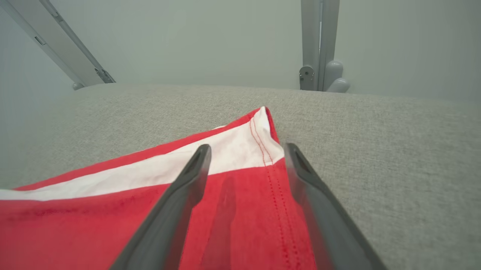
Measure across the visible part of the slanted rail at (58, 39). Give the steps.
True size: about 15.0 cm
Edges: (44, 52), (71, 29)
Size in pixels = sqrt((71 - 44)^2 + (52 - 29)^2) = 35 px
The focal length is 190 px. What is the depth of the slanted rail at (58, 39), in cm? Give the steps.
Depth = focal length * true size / size in pixels = 190 * 15.0 / 35 = 81.4 cm
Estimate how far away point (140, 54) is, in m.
0.713
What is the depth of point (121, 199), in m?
0.138
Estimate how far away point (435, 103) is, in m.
0.161
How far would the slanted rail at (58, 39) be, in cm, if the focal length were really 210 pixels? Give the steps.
Depth = focal length * true size / size in pixels = 210 * 15.0 / 35 = 90.0 cm
